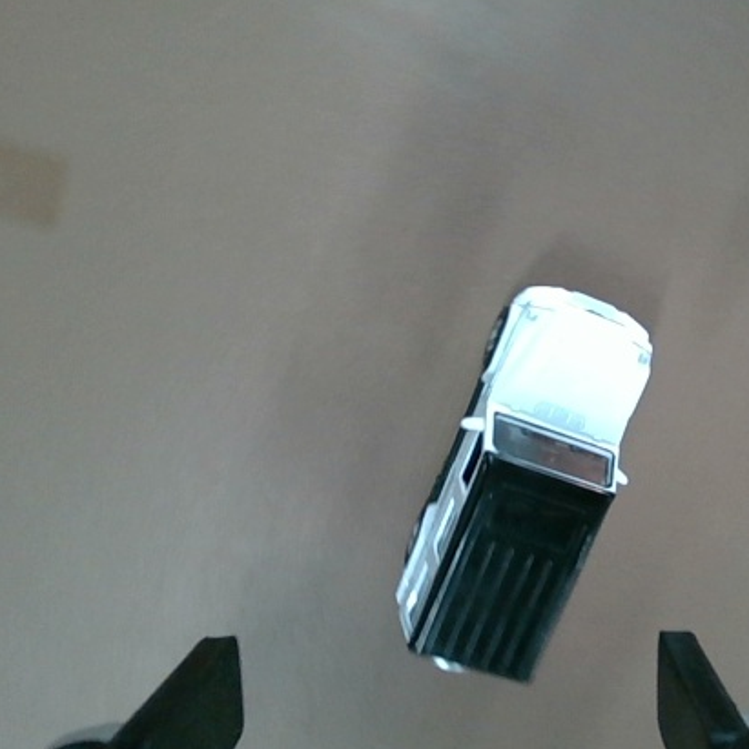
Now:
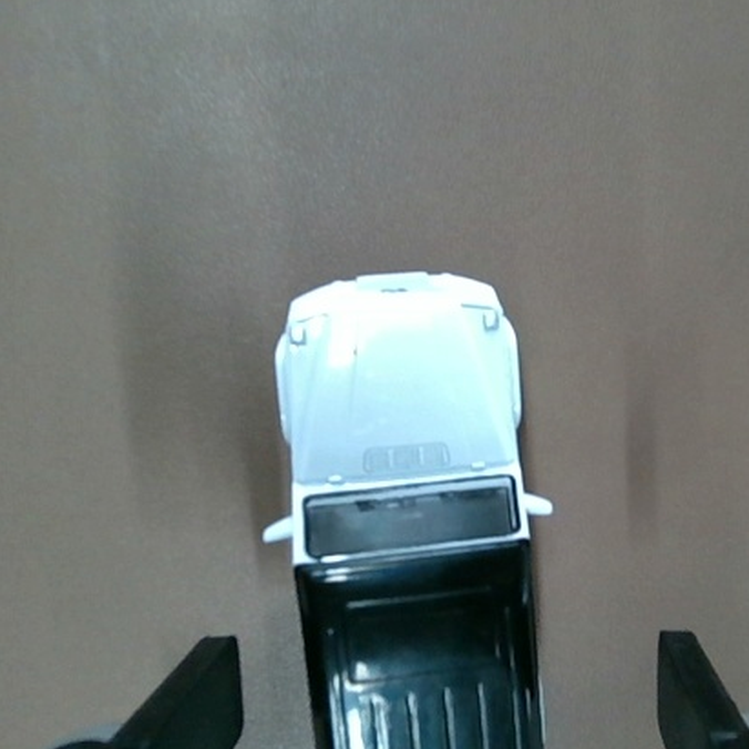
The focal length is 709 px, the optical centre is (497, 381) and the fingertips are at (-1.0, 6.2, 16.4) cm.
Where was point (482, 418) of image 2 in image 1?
[612, 411]
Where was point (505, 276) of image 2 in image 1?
[654, 335]
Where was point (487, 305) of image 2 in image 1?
[646, 348]
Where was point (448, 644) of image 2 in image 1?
[545, 530]
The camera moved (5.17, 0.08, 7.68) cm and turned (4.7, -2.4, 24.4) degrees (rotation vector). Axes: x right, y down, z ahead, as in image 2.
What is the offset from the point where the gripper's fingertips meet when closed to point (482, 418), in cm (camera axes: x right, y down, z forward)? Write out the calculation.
In image 1: (612, 411)
Lens distortion: small
Without the rotation = (612, 411) rotated by (-4.7, 2.4, -24.4) degrees = (657, 411)
Disparity in x = 657 - 482 = 175 px
Pixels from centre = 657 - 497 = 160 px
Depth = (focal length * move right - pixels from centre * move ahead) / disparity = (709 * 5.17 - 160 * 7.68) / 175 = (3665.53 - 1228.8) / 175 = 2436.73 / 175 = 13.9 cm
Right of the camera = (x - centre x) * depth / focal length = (482 - 497) * 13.9 / 709 = -0.3 cm
Down from the camera = (y - centre y) * depth / focal length = (418 - 381) * 13.9 / 709 = 0.7 cm
From the fingertips = (right, down, depth) - fingertips = (-0.3, 0.7, 13.9) - (-1.0, 6.2, 16.4) = (0.7, -5.5, -2.5) cm
Between the fingers? no
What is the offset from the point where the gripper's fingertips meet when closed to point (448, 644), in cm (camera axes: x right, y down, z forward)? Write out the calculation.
In image 1: (545, 530)
Lens distortion: small
Without the rotation = (545, 530) rotated by (-4.7, 2.4, -24.4) degrees = (646, 551)
Disparity in x = 646 - 448 = 198 px
Pixels from centre = 646 - 497 = 149 px
Depth = (focal length * move right - pixels from centre * move ahead) / disparity = (709 * 5.17 - 149 * 7.68) / 198 = (3665.53 - 1144.32) / 198 = 2521.21 / 198 = 12.7 cm
Right of the camera = (x - centre x) * depth / focal length = (448 - 497) * 12.7 / 709 = -0.9 cm
Down from the camera = (y - centre y) * depth / focal length = (644 - 381) * 12.7 / 709 = 4.7 cm
From the fingertips = (right, down, depth) - fingertips = (-0.9, 4.7, 12.7) - (-1.0, 6.2, 16.4) = (0.1, -1.5, -3.7) cm
Between the fingers? maybe
